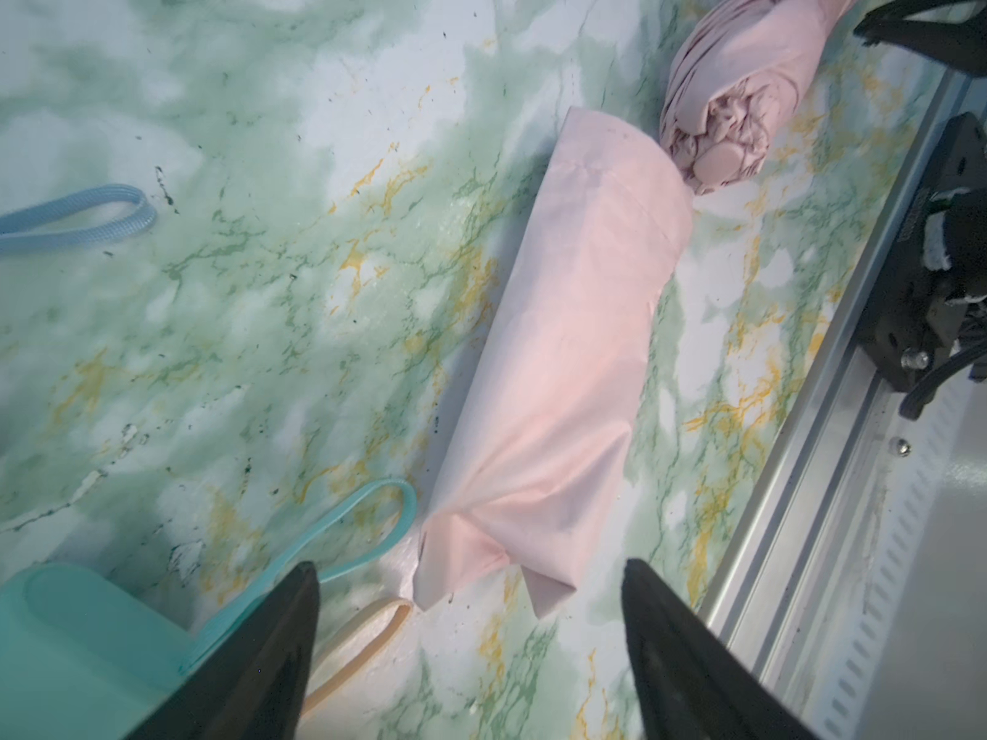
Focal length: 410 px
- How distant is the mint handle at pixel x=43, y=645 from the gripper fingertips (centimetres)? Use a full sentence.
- The separation between the fingertips and the mint handle at pixel x=43, y=645 measures 9.6 cm.
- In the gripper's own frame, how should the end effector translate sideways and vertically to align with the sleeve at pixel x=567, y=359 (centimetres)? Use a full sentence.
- To line the gripper up with the sleeve at pixel x=567, y=359 in its own frame, it should move 3.6 cm right and 2.0 cm up.
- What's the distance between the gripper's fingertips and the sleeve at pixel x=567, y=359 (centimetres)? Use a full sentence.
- The sleeve at pixel x=567, y=359 sits 7.6 cm from the gripper's fingertips.
